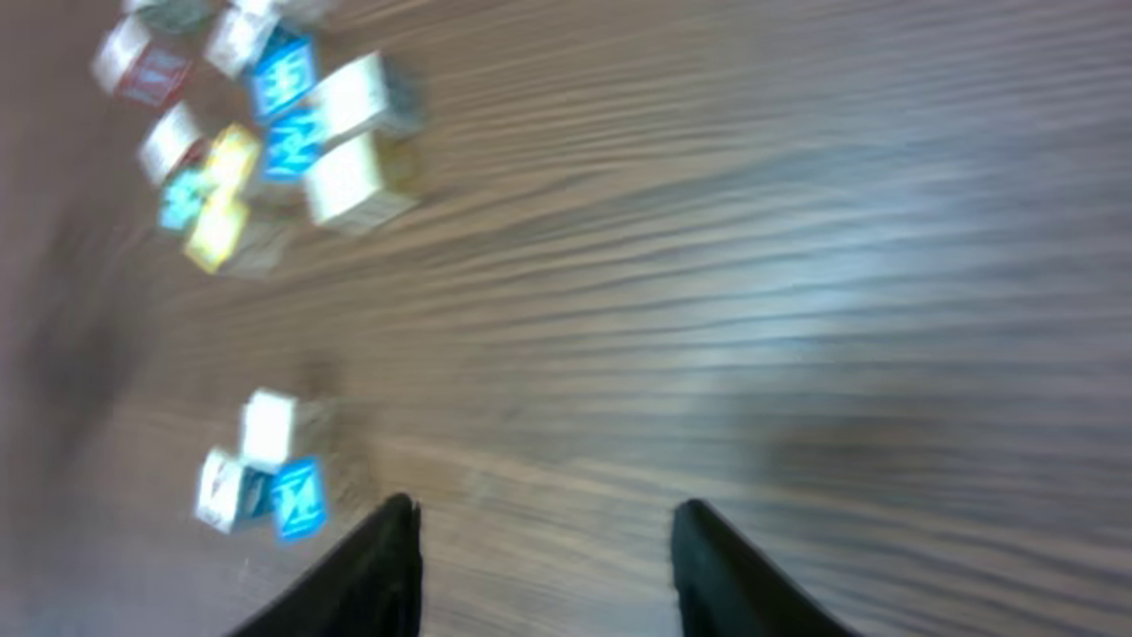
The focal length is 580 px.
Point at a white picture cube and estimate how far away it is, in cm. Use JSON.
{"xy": [363, 96], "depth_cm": 25.4}
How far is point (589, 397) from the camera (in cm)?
23.3
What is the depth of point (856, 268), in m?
0.192
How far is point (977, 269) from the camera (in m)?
0.176
